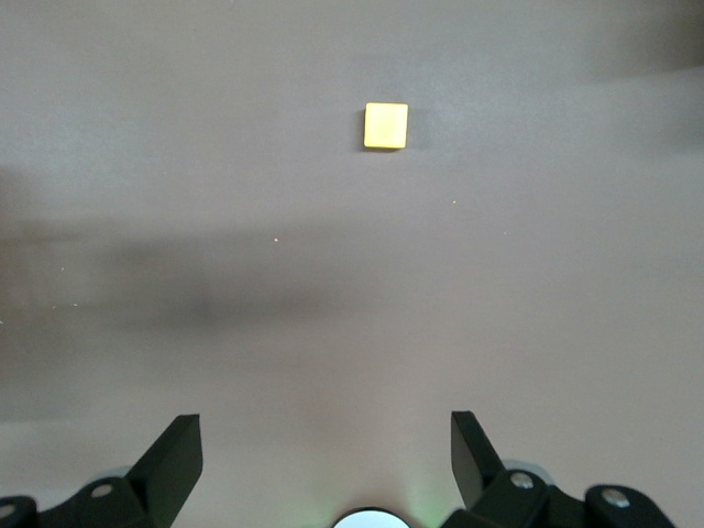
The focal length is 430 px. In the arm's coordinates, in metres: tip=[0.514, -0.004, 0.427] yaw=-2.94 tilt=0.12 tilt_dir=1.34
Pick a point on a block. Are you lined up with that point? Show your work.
Block: pixel (386, 125)
Where the gripper would land: (359, 238)
Offset right in the picture ≈ 0.034 m
Offset up in the picture ≈ 0.143 m
Picture right, in the arm's axes = (cos(yaw), sin(yaw)) = (cos(-2.94), sin(-2.94)) = (-0.980, -0.200)
Picture up, in the arm's axes = (-sin(yaw), cos(yaw)) = (0.200, -0.980)
Move = offset right · picture right + offset up · picture up = 0.034 · (-0.980, -0.200) + 0.143 · (0.200, -0.980) = (-0.005, -0.147) m
Goal = tip + move = (0.514, -0.004) + (-0.005, -0.147) = (0.509, -0.151) m
Length of the move = √((-0.005)² + (-0.147)²) = 0.147 m
Lined up (within 0.02 m)? 0.147 ≥ 0.02, so no
